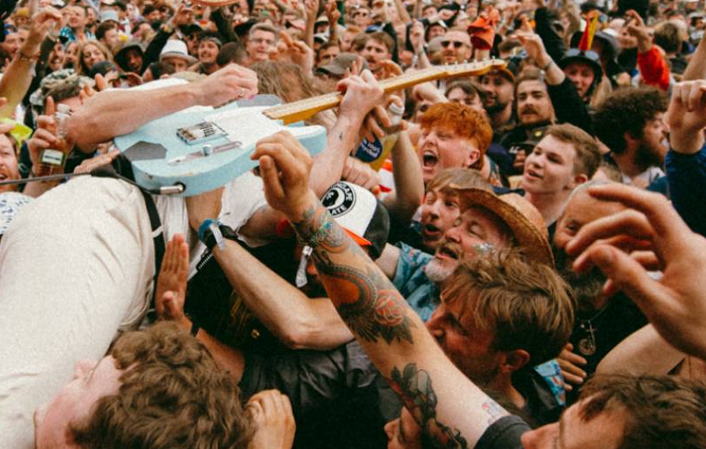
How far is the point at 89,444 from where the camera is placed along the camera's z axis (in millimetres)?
1617

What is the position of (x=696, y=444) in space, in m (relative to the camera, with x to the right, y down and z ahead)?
(0.67, 0.44, 1.58)

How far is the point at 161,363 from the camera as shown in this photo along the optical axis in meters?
1.77

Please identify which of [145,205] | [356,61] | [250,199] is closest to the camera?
[145,205]

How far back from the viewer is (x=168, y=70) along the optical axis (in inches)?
297

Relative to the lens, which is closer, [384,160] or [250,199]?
[250,199]

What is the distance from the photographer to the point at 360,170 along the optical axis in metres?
3.95

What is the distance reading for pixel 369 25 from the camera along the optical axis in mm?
11928

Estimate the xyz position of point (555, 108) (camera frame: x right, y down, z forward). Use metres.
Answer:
(1.69, -1.07, 6.21)

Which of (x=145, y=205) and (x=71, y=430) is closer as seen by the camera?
(x=71, y=430)

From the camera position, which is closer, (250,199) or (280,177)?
(280,177)

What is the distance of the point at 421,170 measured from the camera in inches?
182

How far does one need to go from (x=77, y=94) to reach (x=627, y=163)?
427 centimetres

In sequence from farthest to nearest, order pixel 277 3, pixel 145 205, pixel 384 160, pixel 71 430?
pixel 277 3
pixel 384 160
pixel 145 205
pixel 71 430

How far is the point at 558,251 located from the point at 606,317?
51 cm

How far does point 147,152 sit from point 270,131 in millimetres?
670

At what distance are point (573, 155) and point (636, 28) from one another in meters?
5.38

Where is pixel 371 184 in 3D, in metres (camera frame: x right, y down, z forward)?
(0.07, -0.27, 4.22)

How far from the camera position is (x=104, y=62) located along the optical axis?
8.36 metres

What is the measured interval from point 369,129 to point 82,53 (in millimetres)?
6185

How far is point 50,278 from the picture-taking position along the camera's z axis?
6.54 feet

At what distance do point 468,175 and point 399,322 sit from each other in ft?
5.56

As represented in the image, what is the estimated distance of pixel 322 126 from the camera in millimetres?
3624
